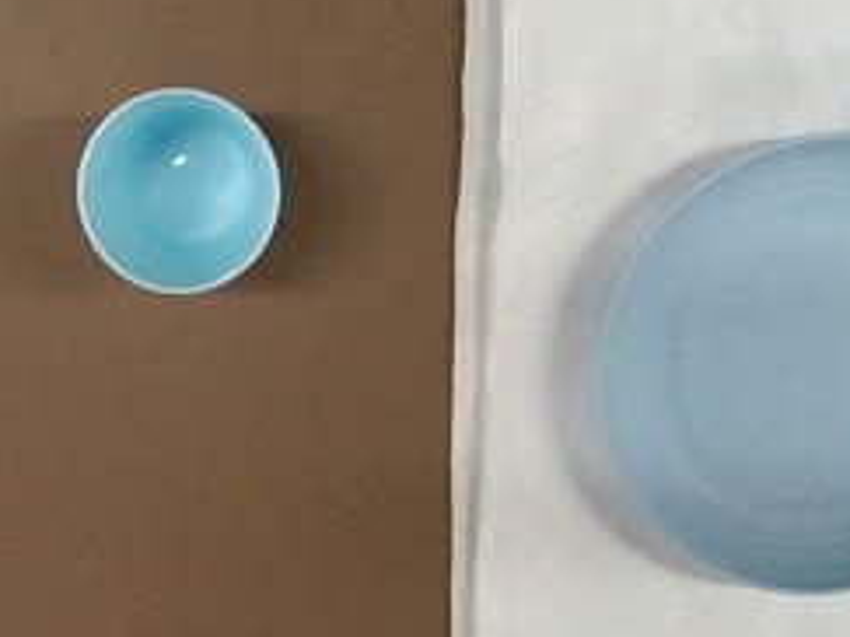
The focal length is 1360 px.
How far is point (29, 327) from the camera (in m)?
0.60
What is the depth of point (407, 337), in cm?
59.9
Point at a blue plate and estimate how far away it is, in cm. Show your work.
Location: (827, 358)
Edges: (827, 134), (827, 589)
Apparent span = 589 - 134 = 455 px
Physical span ≈ 19.8 cm
Distance from the camera = focal length × physical span / apparent span = 1360 × 19.8 / 455 = 59.2 cm
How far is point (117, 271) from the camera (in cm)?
59.7
